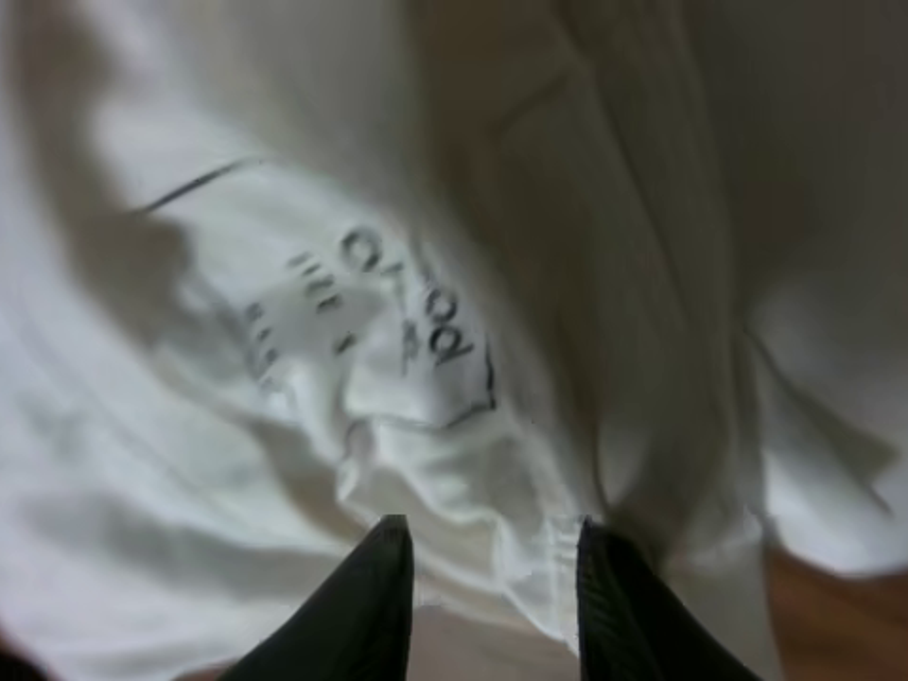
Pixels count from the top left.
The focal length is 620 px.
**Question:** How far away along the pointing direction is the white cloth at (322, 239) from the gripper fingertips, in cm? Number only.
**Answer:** 4.0

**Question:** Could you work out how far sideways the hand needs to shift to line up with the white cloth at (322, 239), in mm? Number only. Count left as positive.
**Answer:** +33

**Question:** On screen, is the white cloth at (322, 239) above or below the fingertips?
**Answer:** above

